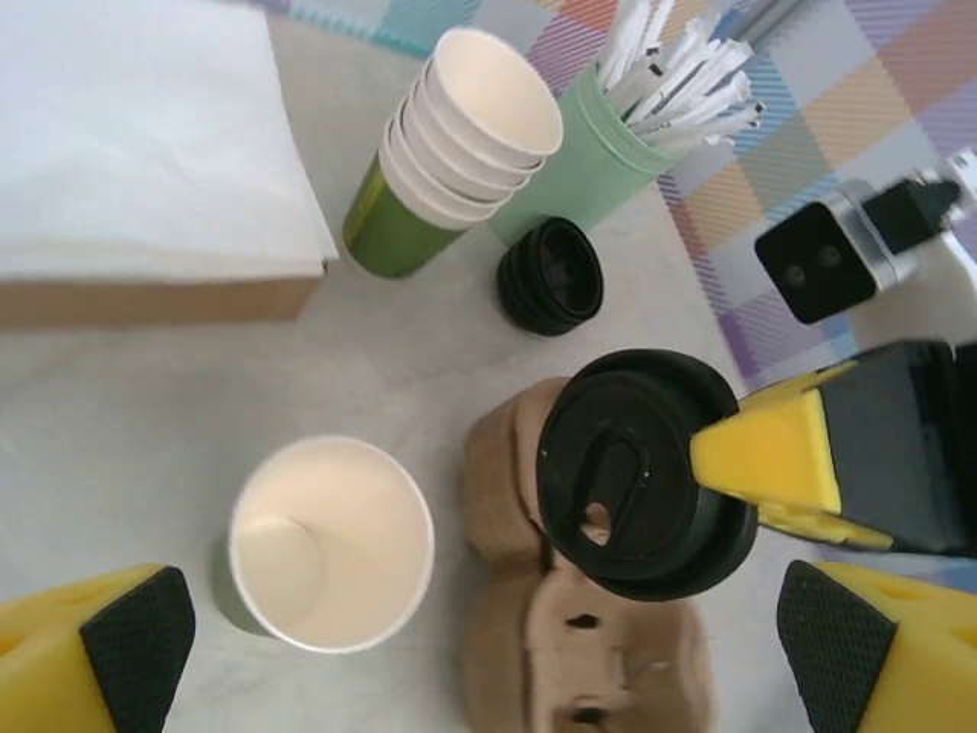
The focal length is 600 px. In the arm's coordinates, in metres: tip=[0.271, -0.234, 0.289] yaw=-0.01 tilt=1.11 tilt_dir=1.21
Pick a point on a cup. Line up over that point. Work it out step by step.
Cup: at (493, 100)
Spot straight below the gripper: (165, 689)
Error right in the image ≈ 0.075 m
Error up in the image ≈ 0.299 m
Image right, in the arm's axes = (cos(yaw), sin(yaw)) = (cos(-0.01), sin(-0.01)) = (1.000, -0.010)
Image up, in the arm's axes = (-sin(yaw), cos(yaw)) = (0.010, 1.000)
Move = error right × image right + error up × image up = 0.075 × (1.000, -0.010) + 0.299 × (0.010, 1.000) = (0.078, 0.298) m
New position = tip + move = (0.271, -0.234) + (0.078, 0.298) = (0.349, 0.064) m
Distance to move = √(0.078² + 0.298²) = 0.308 m
Lined up to begin with (within 0.02 m)? 0.308 ≥ 0.02, so no
